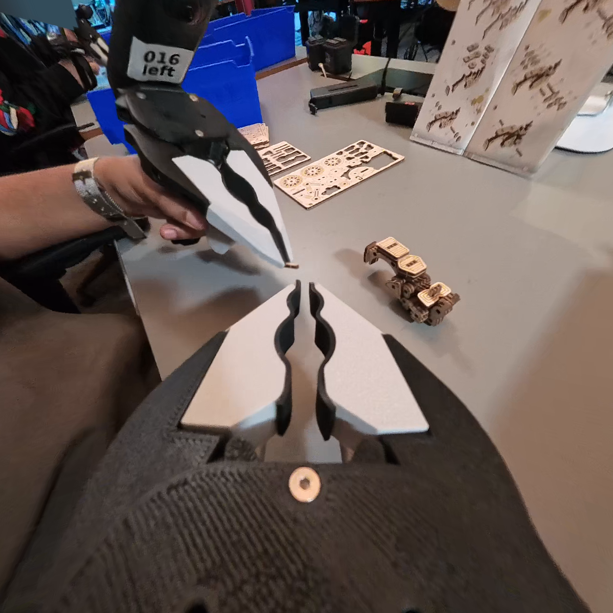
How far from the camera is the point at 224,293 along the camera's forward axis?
25.4 centimetres

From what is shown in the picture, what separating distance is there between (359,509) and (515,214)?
0.326m

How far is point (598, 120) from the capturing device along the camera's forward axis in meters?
0.342

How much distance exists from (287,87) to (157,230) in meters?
0.560

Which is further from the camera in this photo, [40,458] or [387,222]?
[387,222]

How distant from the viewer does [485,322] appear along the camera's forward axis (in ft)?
0.652

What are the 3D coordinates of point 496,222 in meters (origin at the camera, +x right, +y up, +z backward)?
(0.193, 0.085, -0.261)

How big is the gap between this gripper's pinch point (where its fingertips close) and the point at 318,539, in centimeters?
12.2

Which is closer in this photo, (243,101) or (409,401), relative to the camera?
(409,401)

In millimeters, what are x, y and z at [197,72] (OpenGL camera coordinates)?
(-177, 380, -418)

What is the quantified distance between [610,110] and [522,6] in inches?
8.46

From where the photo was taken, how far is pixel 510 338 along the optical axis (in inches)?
7.42

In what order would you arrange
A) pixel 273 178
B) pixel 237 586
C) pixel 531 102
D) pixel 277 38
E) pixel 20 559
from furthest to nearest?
1. pixel 277 38
2. pixel 273 178
3. pixel 531 102
4. pixel 20 559
5. pixel 237 586

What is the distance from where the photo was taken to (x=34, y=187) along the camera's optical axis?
26.8 centimetres

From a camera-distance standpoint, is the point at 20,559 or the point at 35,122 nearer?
the point at 20,559

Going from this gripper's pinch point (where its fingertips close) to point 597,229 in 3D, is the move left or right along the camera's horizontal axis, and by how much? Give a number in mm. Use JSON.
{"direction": "right", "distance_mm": 269}

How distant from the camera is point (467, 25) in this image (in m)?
0.302

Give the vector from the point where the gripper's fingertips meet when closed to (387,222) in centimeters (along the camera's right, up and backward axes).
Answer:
(8.9, 7.8, -13.2)

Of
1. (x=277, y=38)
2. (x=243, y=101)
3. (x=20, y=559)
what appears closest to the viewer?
(x=20, y=559)

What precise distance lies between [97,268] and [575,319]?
68.20 inches

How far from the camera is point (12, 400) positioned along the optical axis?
0.490ft

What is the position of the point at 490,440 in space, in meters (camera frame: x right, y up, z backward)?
(0.044, -0.032, -0.061)

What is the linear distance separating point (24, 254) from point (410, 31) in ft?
9.487

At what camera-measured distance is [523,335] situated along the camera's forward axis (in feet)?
0.619

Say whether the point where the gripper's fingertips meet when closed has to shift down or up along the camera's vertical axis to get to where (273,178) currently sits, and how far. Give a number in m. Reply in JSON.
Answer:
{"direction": "up", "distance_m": 0.175}

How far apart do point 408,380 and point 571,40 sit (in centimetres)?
38.9

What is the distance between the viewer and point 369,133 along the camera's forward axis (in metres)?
0.422
